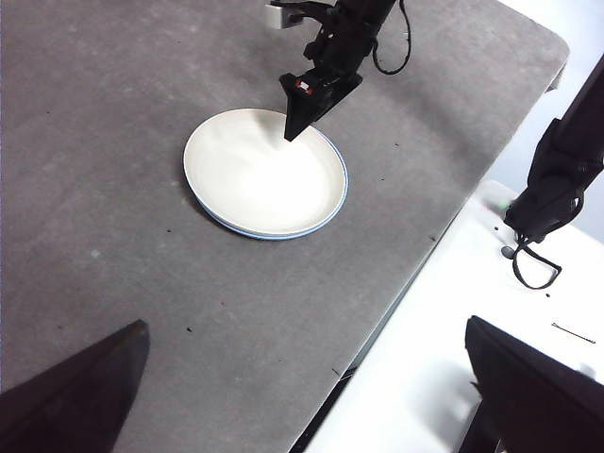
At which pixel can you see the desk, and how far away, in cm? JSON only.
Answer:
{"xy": [114, 142], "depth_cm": 55.4}

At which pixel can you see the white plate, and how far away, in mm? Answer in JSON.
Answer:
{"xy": [264, 175], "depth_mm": 558}

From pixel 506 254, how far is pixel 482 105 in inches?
11.34

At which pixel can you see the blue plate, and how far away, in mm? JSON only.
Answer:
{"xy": [337, 200], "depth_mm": 538}

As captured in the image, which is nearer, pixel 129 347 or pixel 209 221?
pixel 129 347

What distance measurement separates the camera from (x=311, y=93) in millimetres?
491

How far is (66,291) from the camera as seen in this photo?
444mm

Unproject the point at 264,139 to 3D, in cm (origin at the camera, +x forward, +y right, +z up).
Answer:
(58.8, -6.1, 12.0)

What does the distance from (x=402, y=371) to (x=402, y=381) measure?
11 millimetres

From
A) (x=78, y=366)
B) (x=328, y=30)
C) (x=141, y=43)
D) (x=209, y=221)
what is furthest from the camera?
(x=141, y=43)

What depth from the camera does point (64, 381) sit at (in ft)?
0.287

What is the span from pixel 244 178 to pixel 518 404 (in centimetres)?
48.3

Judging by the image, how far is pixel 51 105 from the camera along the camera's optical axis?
1.863 feet

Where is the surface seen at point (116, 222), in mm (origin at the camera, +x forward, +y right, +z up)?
(495, -221, 5)

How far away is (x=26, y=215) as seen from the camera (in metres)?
0.481

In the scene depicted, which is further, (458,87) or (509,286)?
(458,87)

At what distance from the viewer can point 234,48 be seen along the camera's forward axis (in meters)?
0.689

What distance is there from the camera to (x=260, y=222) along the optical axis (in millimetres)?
520

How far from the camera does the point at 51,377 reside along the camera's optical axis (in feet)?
0.293

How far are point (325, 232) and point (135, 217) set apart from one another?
0.226m
